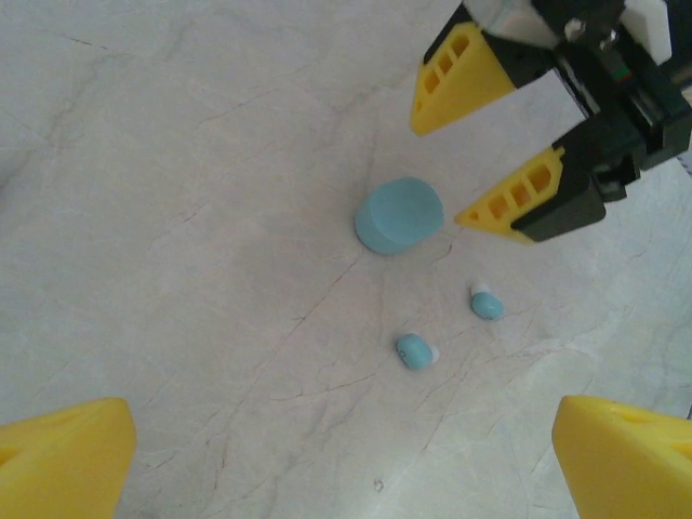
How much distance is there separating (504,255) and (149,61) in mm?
272

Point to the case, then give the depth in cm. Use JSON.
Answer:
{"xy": [399, 216], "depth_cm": 25.5}

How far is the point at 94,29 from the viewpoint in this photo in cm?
23.5

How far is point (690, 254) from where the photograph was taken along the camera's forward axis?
1.525 ft

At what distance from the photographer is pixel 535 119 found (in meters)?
0.418

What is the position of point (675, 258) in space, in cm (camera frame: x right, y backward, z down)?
(35.5, -44.5, -0.2)

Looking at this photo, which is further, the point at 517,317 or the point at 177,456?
the point at 517,317

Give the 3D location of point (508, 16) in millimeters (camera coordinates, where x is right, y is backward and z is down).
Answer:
(52, -130, -75)

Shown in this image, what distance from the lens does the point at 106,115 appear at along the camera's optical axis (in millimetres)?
221

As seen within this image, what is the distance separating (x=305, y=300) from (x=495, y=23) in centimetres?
15.6

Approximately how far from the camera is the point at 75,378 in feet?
0.572

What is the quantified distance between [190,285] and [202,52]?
0.153 m

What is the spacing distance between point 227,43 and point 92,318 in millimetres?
193

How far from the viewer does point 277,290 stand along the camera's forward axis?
229mm

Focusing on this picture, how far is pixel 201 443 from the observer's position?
187 mm

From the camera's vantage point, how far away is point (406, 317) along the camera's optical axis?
261 mm

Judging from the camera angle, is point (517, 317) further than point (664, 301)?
No

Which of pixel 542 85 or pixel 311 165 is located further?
pixel 542 85
